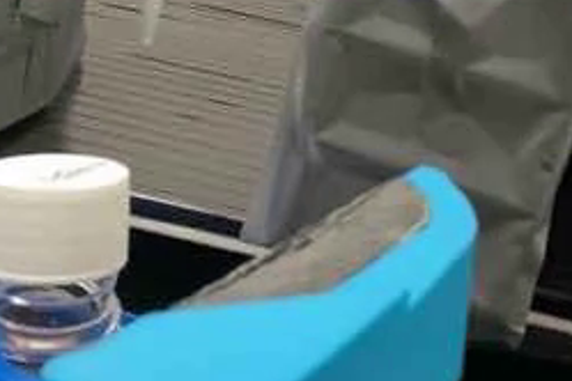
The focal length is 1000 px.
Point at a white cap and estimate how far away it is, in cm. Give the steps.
Pixel: (51, 207)
Opposite edges: (51, 154), (51, 283)
Size in the image = 283 - 154 = 129 px
Physical size ≈ 3.5 cm
Distance = focal length * physical size / size in the image = 1000 * 3.5 / 129 = 27.1 cm
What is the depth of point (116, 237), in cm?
27.5
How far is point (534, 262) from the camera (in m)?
0.309
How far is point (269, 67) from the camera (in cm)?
57.2
